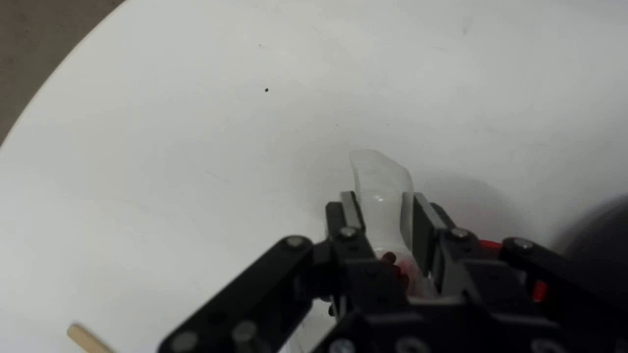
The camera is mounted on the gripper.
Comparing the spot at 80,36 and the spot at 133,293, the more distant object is the spot at 80,36.
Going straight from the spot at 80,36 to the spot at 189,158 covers 94 centimetres.
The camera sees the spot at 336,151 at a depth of 31 centimetres.
